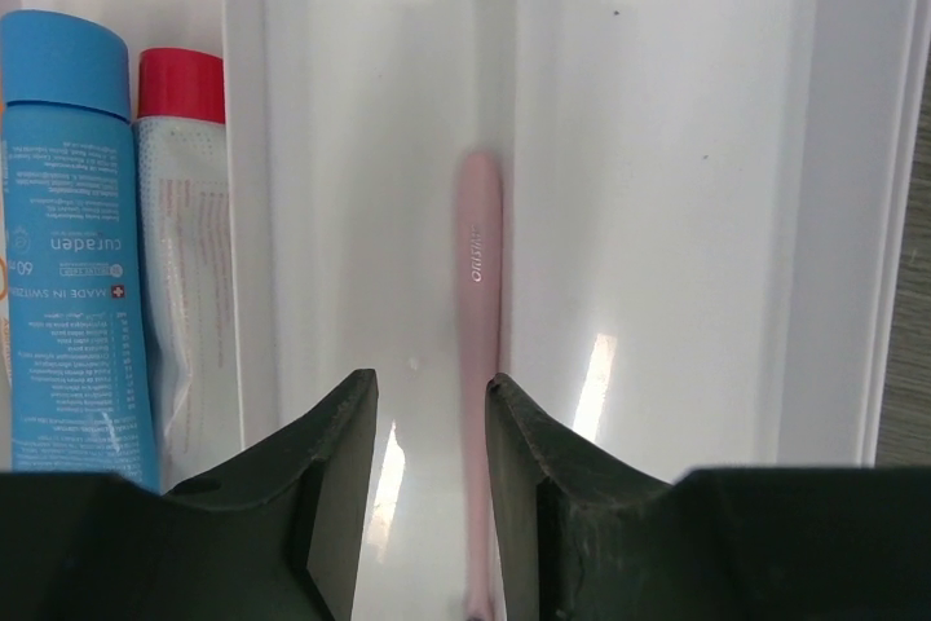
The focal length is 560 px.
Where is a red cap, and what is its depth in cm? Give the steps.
Location: (180, 71)
Opposite edges: (180, 117), (184, 49)
Apparent span = sqrt((184 - 180)^2 + (117 - 49)^2) = 68 px
Actual span ≈ 1.9 cm
Depth = focal length * actual span / apparent span = 560 * 1.9 / 68 = 15.6 cm
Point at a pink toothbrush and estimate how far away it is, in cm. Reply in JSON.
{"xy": [480, 180], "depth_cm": 18.7}
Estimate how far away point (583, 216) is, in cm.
18.8
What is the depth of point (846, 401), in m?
0.20
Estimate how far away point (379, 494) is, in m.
0.20
